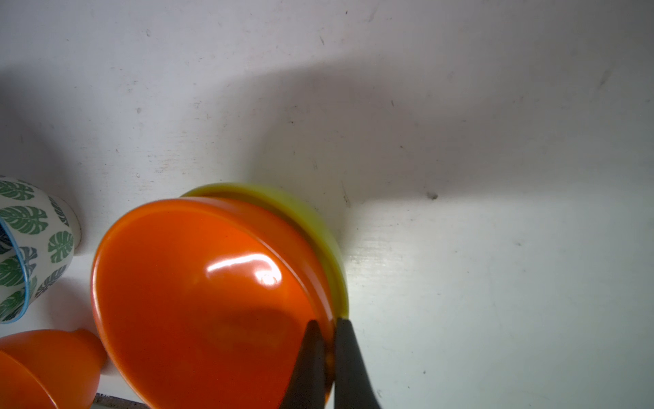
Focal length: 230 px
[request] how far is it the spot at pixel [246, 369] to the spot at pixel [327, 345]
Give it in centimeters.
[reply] 6.4 cm
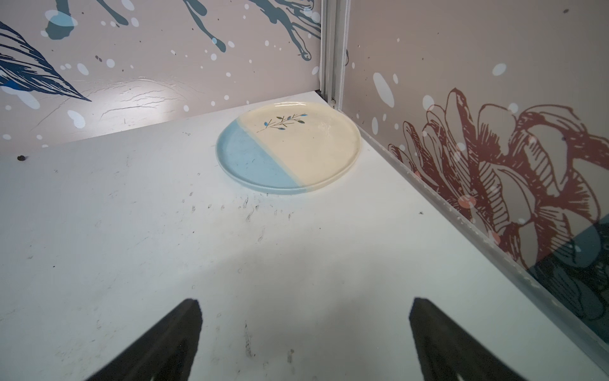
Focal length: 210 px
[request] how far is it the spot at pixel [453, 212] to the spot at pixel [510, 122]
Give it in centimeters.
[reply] 12.5 cm
